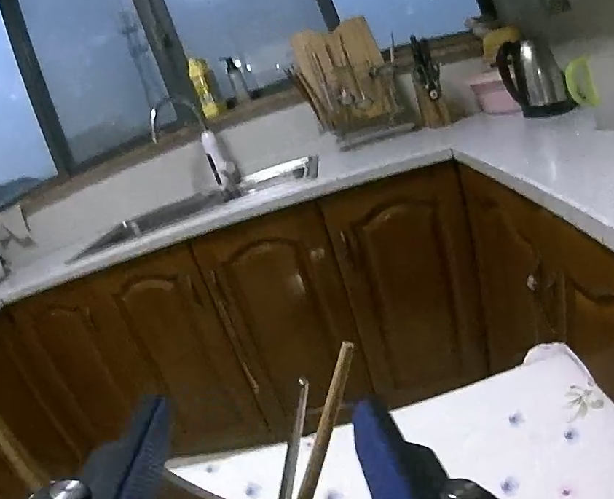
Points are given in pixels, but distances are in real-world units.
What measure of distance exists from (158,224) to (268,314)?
44.2 cm

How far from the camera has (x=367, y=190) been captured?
99.7cm

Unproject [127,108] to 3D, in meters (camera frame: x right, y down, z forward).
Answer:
(-0.664, -0.546, 1.543)

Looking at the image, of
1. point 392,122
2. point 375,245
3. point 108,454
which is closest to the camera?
point 108,454

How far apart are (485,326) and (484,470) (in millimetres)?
849

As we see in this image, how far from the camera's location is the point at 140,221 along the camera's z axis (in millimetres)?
1361

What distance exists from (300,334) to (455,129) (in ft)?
2.210

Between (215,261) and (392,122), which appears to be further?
(392,122)

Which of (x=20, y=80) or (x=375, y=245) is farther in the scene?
(x=20, y=80)

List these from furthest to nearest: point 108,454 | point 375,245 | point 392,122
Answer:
point 392,122, point 375,245, point 108,454

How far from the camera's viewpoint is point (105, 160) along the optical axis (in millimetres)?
1524

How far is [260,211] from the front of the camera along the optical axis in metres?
1.016

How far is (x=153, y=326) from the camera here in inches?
43.77

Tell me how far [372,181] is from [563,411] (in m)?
0.742

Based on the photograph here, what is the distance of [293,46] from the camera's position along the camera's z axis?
4.110 feet

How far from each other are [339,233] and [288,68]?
30.35 inches

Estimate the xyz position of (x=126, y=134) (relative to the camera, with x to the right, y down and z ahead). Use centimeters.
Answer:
(-67.4, -45.0, 157.0)

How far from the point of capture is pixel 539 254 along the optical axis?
623mm

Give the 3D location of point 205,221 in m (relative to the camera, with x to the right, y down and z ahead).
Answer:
(-0.238, -0.068, 1.036)

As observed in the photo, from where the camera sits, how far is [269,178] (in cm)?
127.6

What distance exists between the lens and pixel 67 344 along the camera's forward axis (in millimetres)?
1149

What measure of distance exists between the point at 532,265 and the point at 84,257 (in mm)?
1108

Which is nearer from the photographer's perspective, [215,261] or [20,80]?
[215,261]
